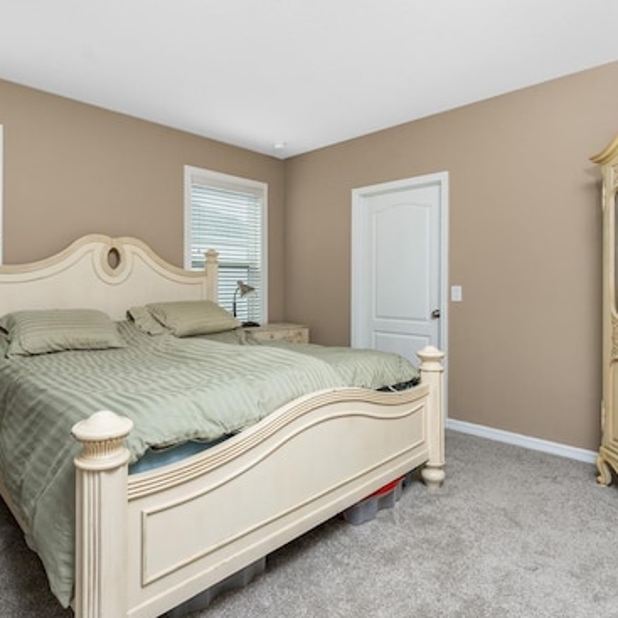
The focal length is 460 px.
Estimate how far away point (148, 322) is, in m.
3.205
